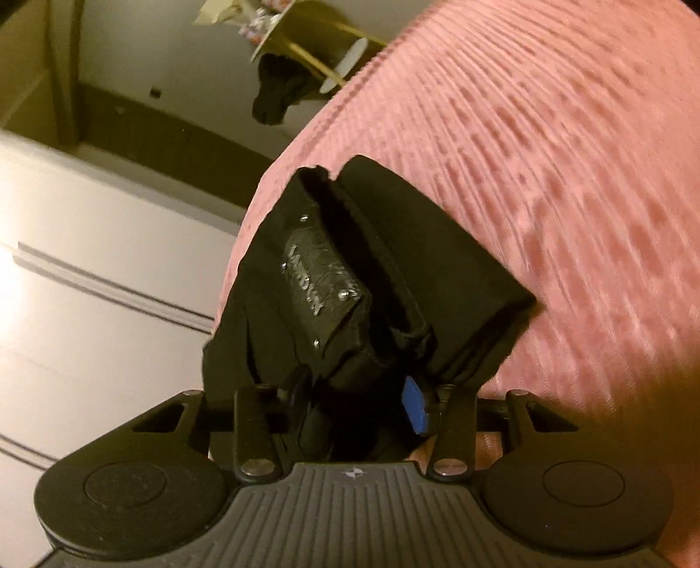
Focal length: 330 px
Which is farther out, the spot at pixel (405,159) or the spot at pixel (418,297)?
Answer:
the spot at pixel (405,159)
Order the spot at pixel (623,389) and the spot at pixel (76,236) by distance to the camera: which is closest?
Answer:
the spot at pixel (623,389)
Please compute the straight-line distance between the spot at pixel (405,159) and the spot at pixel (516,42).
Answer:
approximately 145 mm
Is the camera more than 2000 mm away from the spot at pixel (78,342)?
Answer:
no
